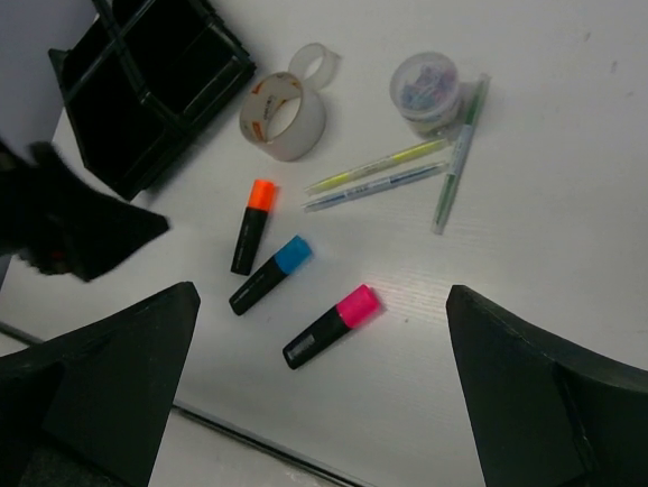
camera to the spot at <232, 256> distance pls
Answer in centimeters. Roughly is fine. Maybe 50 cm.
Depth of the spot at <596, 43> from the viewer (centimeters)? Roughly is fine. About 35 cm from the camera.
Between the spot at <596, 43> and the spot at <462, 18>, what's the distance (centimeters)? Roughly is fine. It comes to 13 cm.
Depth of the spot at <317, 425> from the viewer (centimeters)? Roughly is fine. 40 cm.
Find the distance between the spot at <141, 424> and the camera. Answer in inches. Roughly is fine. Roughly 4 in from the viewpoint.
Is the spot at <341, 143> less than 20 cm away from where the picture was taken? No.
